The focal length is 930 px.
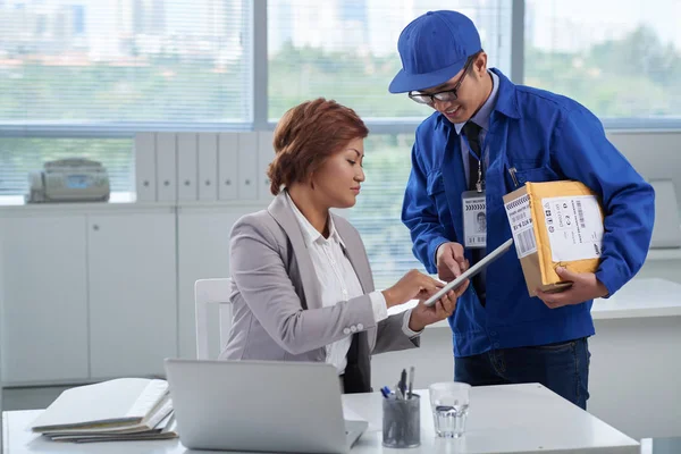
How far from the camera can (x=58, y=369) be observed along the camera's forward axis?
14.5ft

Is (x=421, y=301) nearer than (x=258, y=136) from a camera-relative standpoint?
Yes

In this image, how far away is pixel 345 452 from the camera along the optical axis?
155cm

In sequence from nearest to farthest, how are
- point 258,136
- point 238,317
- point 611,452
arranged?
point 611,452 → point 238,317 → point 258,136

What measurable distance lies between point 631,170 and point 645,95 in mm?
3927

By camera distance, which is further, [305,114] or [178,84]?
[178,84]

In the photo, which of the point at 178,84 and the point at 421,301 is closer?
the point at 421,301

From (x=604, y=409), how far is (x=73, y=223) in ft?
8.51

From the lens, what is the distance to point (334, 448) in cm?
155

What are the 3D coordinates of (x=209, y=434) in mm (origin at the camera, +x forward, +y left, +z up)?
(1581, 224, -354)

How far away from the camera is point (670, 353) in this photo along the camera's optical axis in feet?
10.2

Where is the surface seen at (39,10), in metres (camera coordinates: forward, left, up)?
(4.85, 1.58, 1.13)

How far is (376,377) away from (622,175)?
1.15 m

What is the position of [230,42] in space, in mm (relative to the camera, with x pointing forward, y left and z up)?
(5141, 608, 1024)

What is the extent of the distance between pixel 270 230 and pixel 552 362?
71 centimetres

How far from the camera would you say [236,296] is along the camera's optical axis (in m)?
2.02

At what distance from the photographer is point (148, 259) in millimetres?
4457

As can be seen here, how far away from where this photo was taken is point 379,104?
17.8ft

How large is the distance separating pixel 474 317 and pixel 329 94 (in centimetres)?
335

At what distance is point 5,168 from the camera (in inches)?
194

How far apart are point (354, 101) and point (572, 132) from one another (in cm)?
338

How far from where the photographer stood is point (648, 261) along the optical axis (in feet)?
14.3

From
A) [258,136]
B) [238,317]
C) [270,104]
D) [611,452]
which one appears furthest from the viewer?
[270,104]
